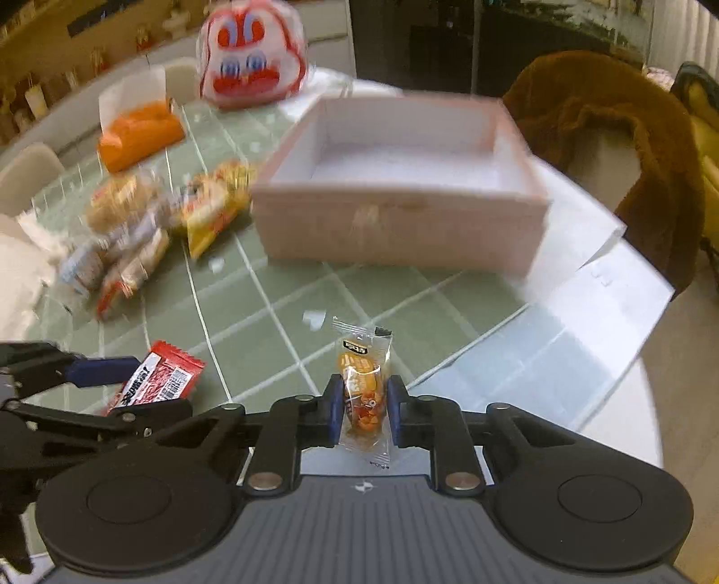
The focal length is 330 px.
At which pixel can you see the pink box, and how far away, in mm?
(400, 225), 206 mm

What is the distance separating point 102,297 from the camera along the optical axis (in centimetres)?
22.0

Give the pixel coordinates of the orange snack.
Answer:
[363, 390]

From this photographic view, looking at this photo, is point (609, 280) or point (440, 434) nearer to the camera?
point (440, 434)

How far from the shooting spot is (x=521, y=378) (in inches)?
7.04

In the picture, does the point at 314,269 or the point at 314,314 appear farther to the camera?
the point at 314,269

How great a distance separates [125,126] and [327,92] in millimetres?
352

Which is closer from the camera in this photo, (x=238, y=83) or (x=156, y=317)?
(x=156, y=317)

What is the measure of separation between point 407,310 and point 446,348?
37mm

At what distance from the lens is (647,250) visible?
39.0 cm

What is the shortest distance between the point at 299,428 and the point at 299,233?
16.7cm

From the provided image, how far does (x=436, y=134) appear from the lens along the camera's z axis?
32.7cm

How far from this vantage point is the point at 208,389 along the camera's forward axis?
191 millimetres

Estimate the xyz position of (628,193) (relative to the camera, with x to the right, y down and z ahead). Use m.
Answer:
(0.398, -0.166, 0.367)

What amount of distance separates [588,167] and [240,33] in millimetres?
665

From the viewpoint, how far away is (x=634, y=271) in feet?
0.72

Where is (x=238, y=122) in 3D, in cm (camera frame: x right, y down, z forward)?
(-20.1, -29.1, 45.4)

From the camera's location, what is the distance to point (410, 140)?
338 mm

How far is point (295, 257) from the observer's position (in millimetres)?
245
